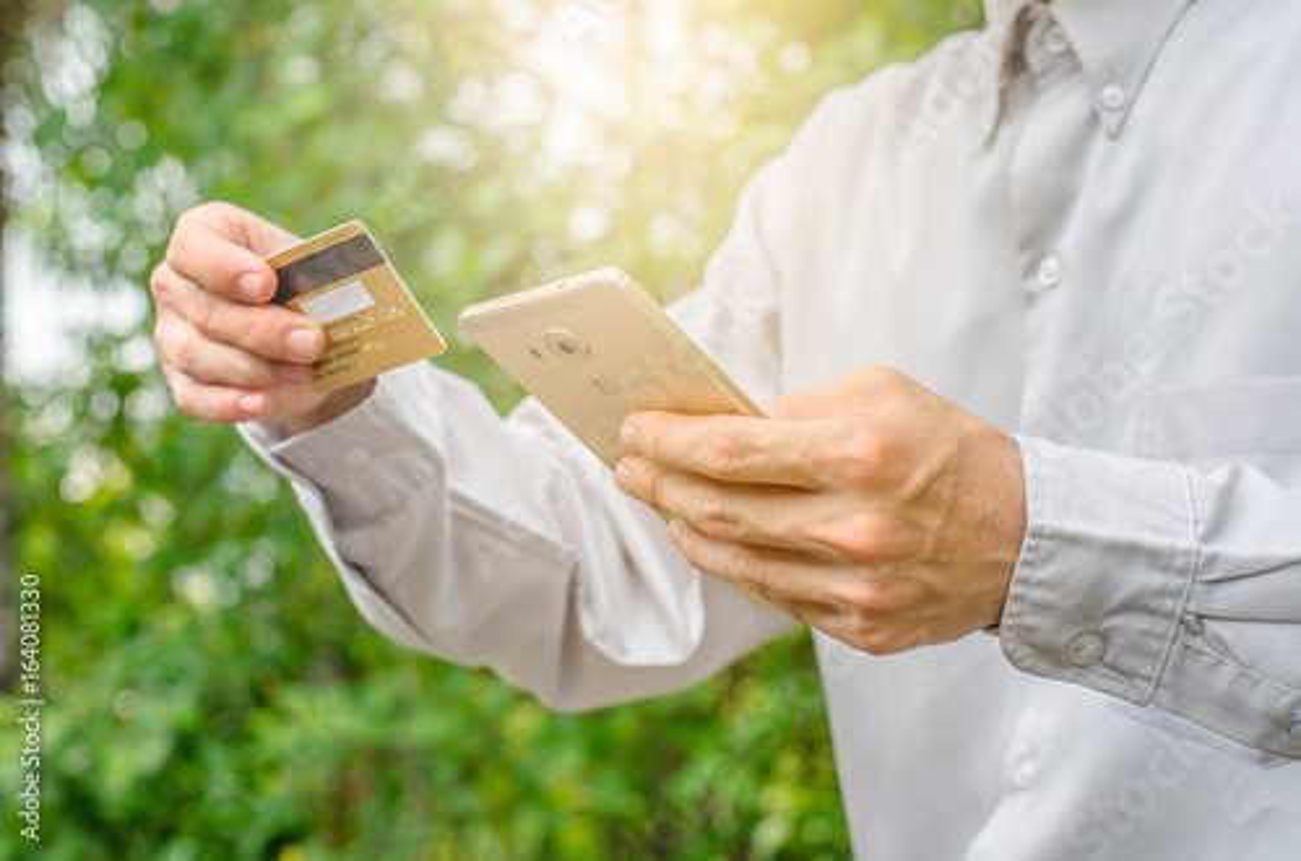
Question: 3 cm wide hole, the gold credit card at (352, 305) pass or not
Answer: No.

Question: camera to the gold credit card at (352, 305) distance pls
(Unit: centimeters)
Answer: ~77.8 cm.

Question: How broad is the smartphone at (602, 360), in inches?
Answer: ~2.6 in.

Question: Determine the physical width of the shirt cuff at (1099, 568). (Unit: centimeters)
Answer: ~7.1 cm.

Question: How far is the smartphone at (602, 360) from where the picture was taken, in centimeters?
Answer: ~72.3 cm.

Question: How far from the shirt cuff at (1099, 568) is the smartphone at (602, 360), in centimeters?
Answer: ~22.0 cm.

